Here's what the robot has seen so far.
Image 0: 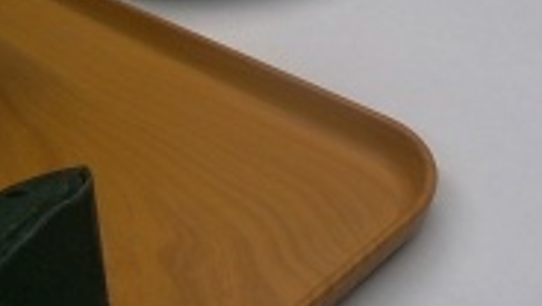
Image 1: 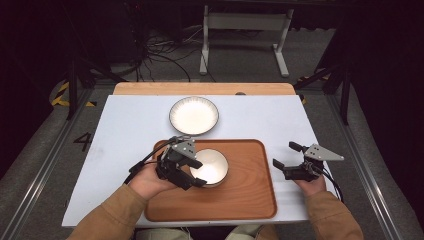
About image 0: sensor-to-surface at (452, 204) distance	189 mm
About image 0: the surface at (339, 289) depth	155 mm
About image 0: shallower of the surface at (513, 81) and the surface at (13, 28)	the surface at (513, 81)
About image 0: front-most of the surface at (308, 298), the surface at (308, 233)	the surface at (308, 298)
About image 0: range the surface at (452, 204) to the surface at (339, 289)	54 mm
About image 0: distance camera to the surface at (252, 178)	204 mm
